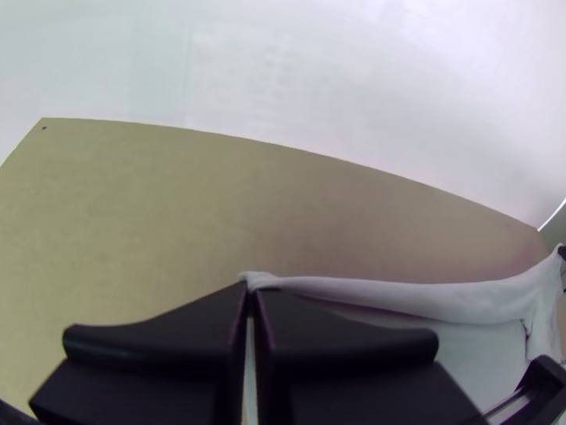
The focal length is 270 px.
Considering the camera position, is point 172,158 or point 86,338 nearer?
point 86,338

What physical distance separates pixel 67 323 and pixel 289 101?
0.33 meters

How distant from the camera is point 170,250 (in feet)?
0.66

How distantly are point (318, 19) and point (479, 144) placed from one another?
0.36 meters

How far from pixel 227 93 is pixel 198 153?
87mm

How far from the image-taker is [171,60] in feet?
0.85

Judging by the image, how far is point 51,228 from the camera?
0.17 m

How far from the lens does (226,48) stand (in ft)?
0.85

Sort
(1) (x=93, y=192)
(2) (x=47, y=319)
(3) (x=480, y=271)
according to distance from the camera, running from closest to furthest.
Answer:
1. (2) (x=47, y=319)
2. (1) (x=93, y=192)
3. (3) (x=480, y=271)

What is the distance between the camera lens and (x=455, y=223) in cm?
36.7

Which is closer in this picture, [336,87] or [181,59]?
[181,59]

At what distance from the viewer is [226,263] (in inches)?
8.28

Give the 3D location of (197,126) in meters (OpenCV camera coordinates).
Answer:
(-0.108, -0.112, 0.327)

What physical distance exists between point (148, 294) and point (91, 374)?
6.19 inches

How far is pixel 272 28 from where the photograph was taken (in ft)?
0.82

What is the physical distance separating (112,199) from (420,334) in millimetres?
249

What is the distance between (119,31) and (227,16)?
0.13 m

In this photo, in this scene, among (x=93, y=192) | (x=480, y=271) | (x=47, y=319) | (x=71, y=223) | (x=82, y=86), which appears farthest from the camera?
(x=480, y=271)

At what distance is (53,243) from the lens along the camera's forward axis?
0.16m

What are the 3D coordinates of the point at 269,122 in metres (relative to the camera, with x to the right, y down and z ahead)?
(-0.016, -0.116, 0.338)

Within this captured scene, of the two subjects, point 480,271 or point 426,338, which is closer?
point 426,338

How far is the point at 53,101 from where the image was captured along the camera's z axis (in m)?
0.25

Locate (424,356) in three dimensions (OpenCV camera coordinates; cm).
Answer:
(2.7, 2.6, 4.1)
